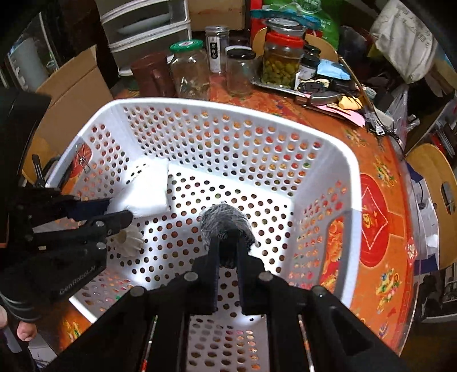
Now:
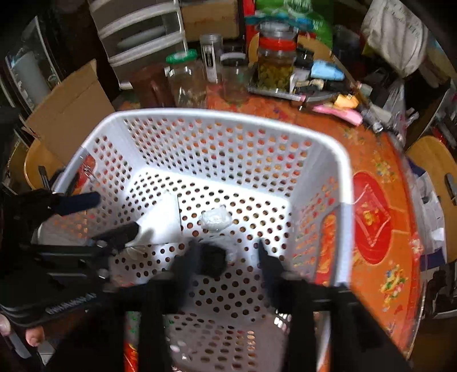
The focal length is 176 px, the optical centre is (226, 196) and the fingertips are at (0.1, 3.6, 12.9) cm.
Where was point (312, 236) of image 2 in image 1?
[317, 238]
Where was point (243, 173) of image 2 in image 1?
[246, 170]
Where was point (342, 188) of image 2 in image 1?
[352, 193]
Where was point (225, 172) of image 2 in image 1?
[228, 167]
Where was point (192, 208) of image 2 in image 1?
[191, 203]
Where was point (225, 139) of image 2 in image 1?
[231, 134]
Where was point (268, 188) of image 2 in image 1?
[270, 186]
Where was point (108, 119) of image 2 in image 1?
[106, 107]
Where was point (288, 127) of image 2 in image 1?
[296, 126]
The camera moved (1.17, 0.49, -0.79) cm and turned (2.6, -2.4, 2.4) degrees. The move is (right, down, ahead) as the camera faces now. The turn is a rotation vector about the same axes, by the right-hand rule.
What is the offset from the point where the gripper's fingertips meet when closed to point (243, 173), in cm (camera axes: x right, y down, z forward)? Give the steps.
In image 1: (246, 170)
Lens distortion: small
With the camera's turn undone = (246, 170) rotated by (-2.6, 2.4, -2.4) degrees = (252, 177)
Parallax in x = 252 - 243 = 9 px, too small to triangulate
Depth ≈ 22.5 cm
Right of the camera = (x - centre x) * depth / focal length = (243 - 226) * 22.5 / 176 = 2.2 cm
Down from the camera = (y - centre y) * depth / focal length = (173 - 196) * 22.5 / 176 = -2.9 cm
Offset = (right, down, depth) - fingertips = (2.2, -2.9, 22.5) - (0.1, 3.6, 12.9) = (2.1, -6.5, 9.6) cm
Is that point where the fingertips would close? no
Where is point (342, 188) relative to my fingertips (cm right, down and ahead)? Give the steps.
In image 1: (352, 193)
Lens distortion: too large to triangulate
Depth ≈ 11.3 cm
Right of the camera ≈ 8.9 cm
Down from the camera ≈ -0.6 cm
Offset = (right, down, depth) - fingertips = (8.9, -0.6, 11.3) - (0.1, 3.6, 12.9) = (8.8, -4.2, -1.6) cm
Is that point where the fingertips would close? no
